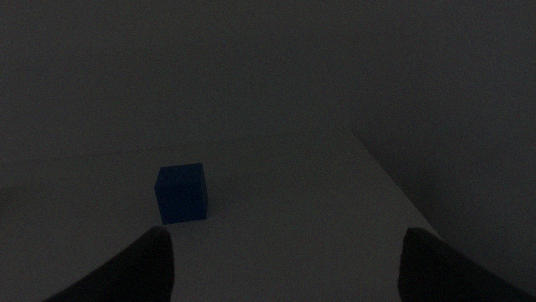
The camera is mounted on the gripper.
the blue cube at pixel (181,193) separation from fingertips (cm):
33
